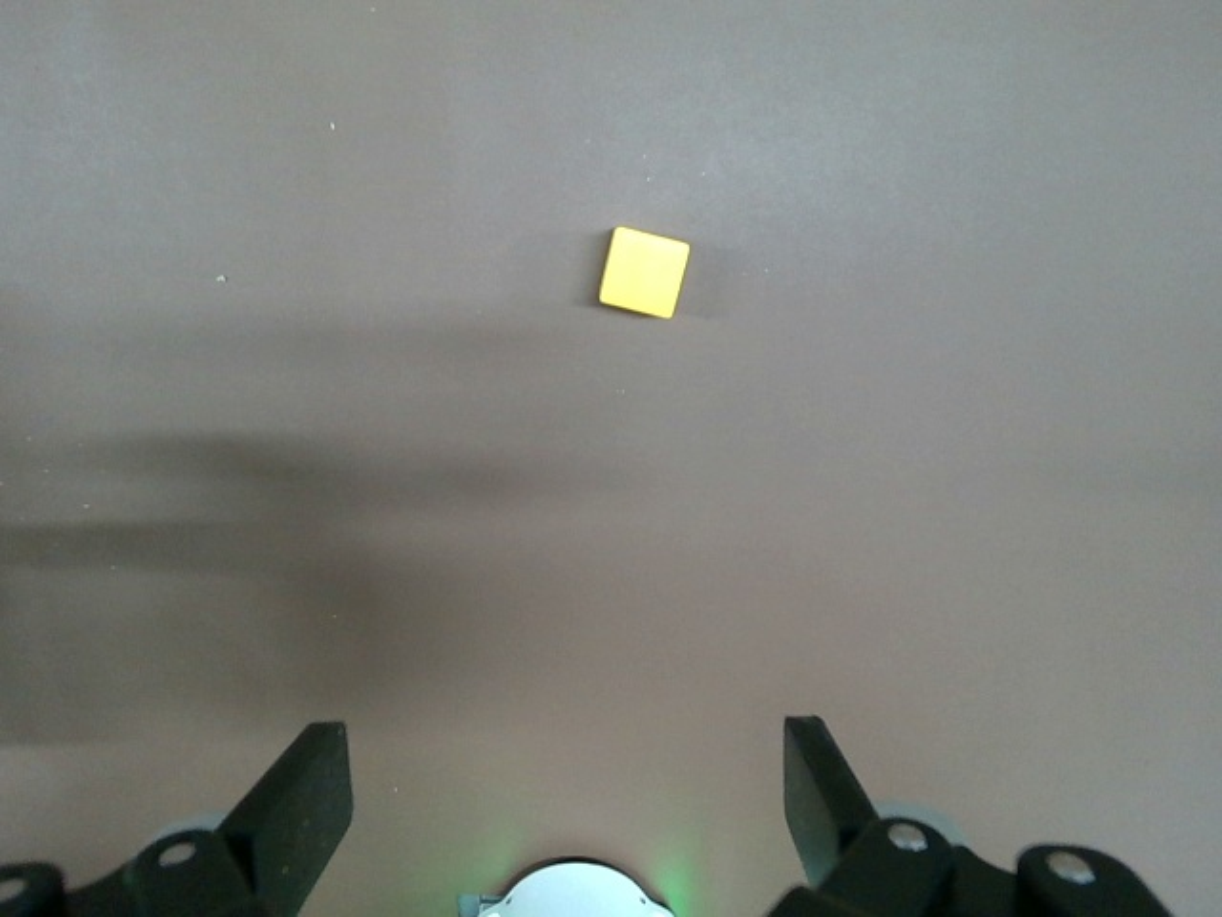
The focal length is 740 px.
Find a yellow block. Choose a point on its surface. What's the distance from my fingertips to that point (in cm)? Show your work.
Where the fingertips would meet: at (567, 730), depth ≈ 16.4 cm
Yellow block: at (642, 276), depth ≈ 48.7 cm
Forward = object depth − fingertip depth = 48.7 − 16.4 = 32.3 cm
Right of the fingertips ≈ 2.8 cm
Down from the fingertips ≈ -18.2 cm
Distance = √(forward² + right² + down²) = √(32.3² + 2.8² + (-18.2)²) = 37.2 cm
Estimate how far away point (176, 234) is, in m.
0.520
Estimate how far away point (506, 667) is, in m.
0.625
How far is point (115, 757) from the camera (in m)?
0.645
